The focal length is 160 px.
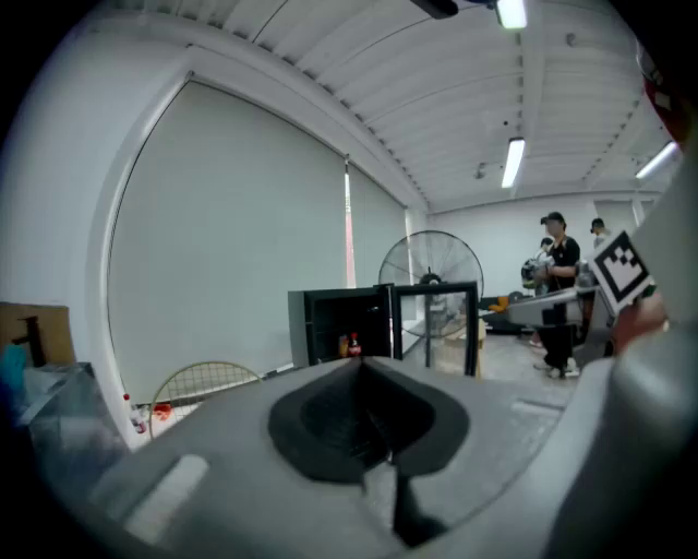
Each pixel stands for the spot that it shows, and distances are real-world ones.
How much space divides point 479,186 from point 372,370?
4.280m

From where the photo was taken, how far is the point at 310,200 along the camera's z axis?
135.5 centimetres

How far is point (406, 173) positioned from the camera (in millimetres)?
2677

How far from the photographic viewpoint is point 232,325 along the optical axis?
2.670ft

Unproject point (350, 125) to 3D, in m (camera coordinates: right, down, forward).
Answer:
(-0.061, -1.712, 1.483)

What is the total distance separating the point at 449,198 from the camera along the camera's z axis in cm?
349.9

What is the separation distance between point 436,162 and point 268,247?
2.904 meters

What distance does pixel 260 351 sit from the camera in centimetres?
91.6

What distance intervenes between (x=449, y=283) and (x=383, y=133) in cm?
225.6

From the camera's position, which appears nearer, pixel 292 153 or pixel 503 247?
pixel 292 153

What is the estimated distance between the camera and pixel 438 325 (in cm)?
71.0

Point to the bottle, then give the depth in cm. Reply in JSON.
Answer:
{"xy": [354, 345], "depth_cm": 76.5}

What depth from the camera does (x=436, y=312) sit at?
2.328 ft

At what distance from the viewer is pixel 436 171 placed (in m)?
2.568

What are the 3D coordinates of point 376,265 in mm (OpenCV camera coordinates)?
(272, -127, 2127)

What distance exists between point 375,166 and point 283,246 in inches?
74.36

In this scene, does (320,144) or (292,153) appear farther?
(320,144)

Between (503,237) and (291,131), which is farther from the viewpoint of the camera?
(503,237)
